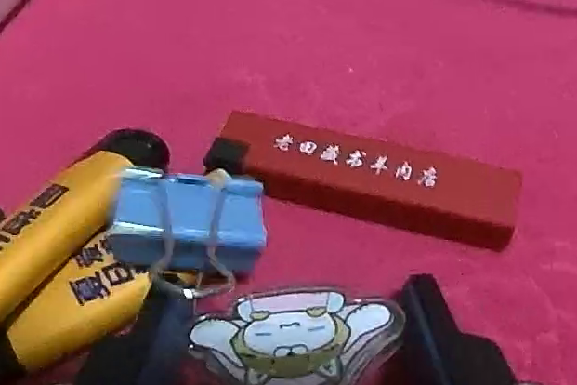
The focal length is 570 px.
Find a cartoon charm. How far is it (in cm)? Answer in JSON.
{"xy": [295, 339], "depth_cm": 10.9}
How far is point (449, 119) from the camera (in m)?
0.16
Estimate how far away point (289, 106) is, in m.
0.17
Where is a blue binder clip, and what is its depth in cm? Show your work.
Position in the image: (189, 223)
Opposite edges: (110, 230), (266, 239)
Size in the image = √((266 − 110)² + (239 − 230)²) = 156 px
Physical size ≈ 3.4 cm
Depth = focal length × physical size ÷ size in the image = 570 × 3.4 ÷ 156 = 12.4 cm
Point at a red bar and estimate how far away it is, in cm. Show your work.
Position in the image: (374, 181)
Opposite edges: (244, 152), (518, 213)
Size in the image = √((518 − 244)² + (213 − 152)²) = 281 px
Physical size ≈ 6.9 cm
Depth = focal length × physical size ÷ size in the image = 570 × 6.9 ÷ 281 = 14.0 cm
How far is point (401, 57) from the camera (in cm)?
18.0
